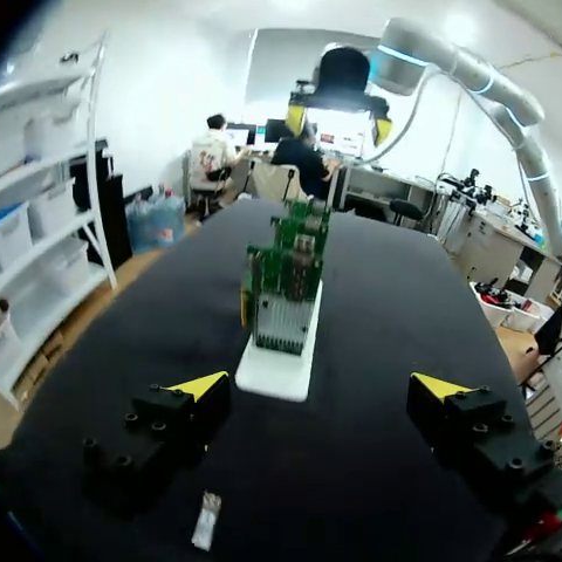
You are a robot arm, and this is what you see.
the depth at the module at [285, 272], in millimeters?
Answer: About 199 millimeters.
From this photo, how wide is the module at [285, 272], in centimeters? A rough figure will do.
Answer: Something like 6 centimeters.
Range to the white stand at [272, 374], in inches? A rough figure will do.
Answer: It's roughly 10 inches from the lens.
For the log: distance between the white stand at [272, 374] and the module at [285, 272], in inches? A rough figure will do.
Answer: Somewhere around 5 inches.
